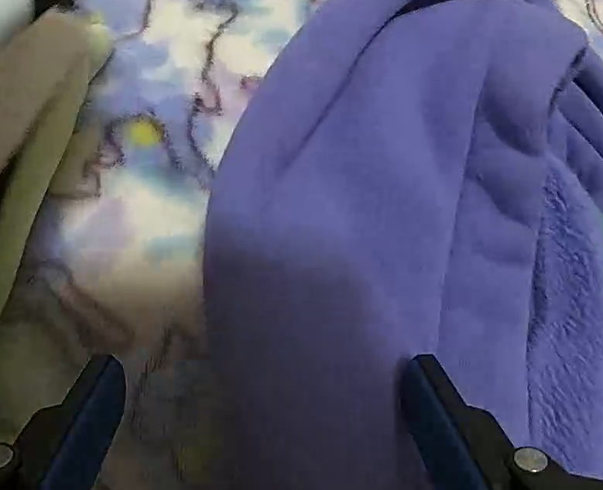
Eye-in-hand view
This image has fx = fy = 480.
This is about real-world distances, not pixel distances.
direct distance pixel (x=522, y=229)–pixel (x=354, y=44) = 3 inches.
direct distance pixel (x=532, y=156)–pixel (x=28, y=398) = 6 inches.
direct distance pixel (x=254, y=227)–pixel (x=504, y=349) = 3 inches.
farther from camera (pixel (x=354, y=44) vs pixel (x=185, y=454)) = Pixel (x=354, y=44).
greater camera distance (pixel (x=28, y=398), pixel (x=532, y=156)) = Pixel (x=532, y=156).
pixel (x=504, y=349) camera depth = 5 inches.
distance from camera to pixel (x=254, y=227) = 5 inches.
